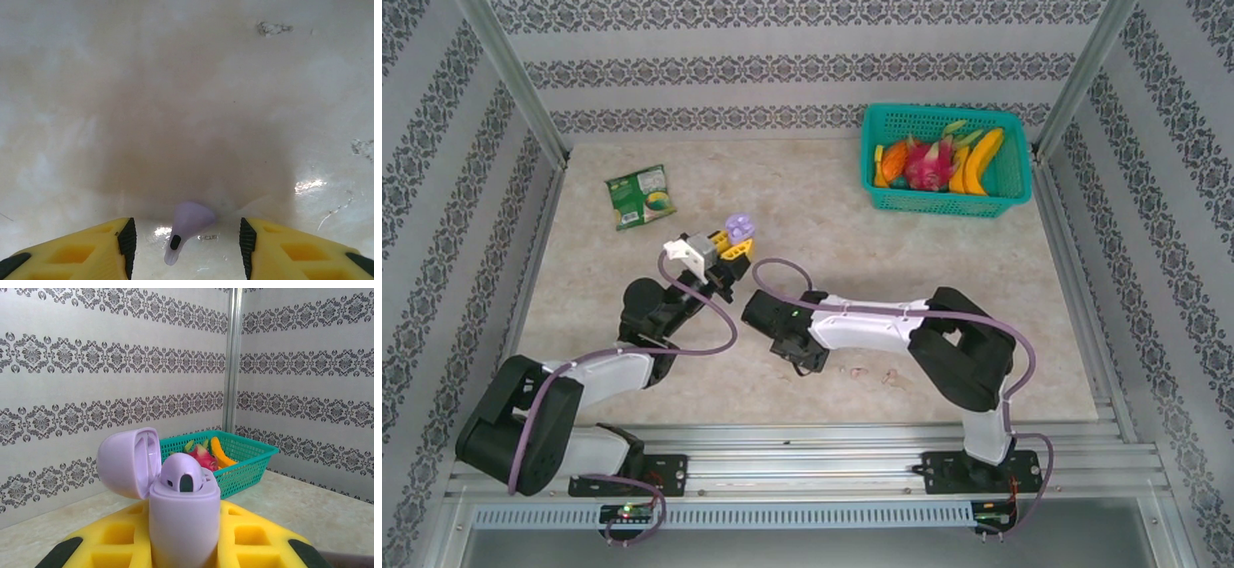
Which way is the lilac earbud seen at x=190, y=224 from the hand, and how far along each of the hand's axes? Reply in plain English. Should be 0.1 centimetres right, 0.0 centimetres up and 0.2 centimetres forward.
